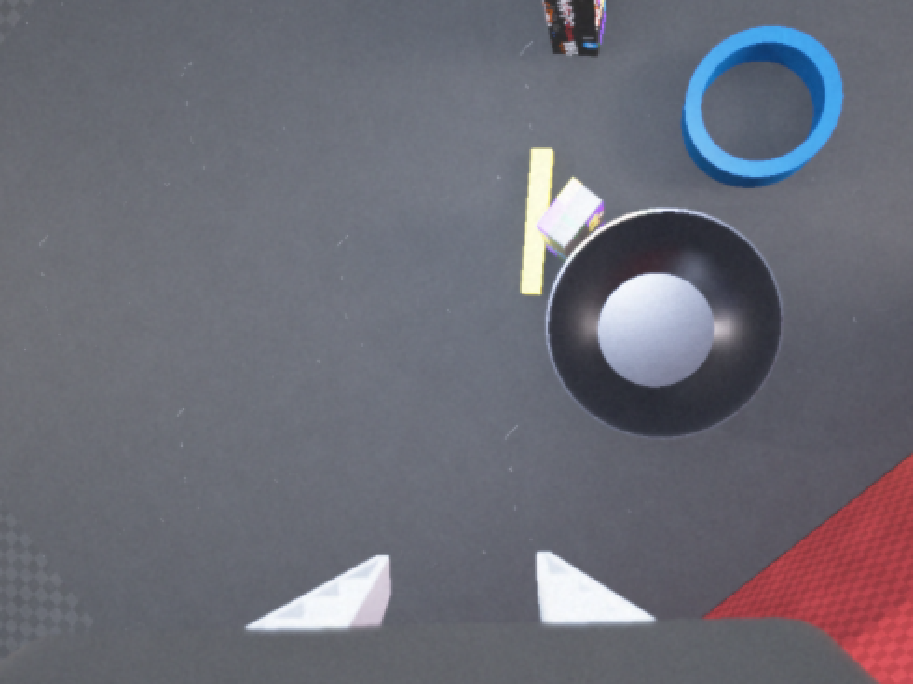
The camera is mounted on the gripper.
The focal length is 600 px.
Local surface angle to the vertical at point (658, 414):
38 degrees
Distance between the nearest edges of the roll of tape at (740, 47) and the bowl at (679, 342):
4.6 centimetres
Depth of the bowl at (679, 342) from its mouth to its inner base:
4.8 centimetres
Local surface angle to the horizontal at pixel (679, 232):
60 degrees
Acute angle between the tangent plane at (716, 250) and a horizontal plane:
57 degrees
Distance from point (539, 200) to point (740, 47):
16.0 centimetres
